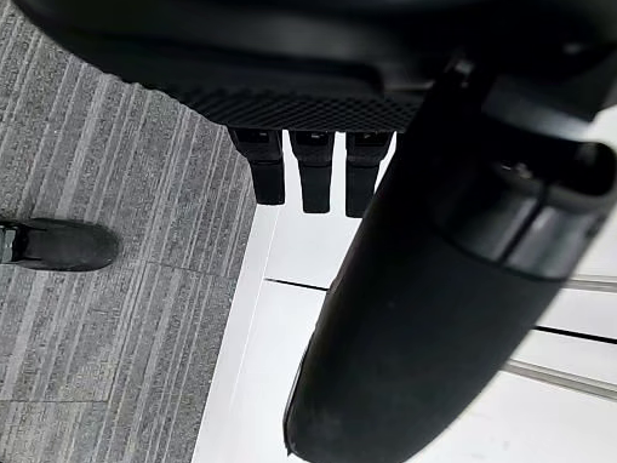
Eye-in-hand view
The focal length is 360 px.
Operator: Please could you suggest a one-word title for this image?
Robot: Robotics
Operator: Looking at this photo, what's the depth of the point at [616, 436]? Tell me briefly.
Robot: It's about 19 cm away.
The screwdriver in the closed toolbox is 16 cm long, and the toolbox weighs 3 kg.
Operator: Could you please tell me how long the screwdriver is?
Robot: The screwdriver is 16 cm long.
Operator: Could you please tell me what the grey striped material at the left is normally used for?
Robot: It is carpet, which is normally used to cover a floor.
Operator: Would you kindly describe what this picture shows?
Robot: A black robotic hand with its fingers extended is seen up close, with smooth white panels and a grey striped carpet beyond it.
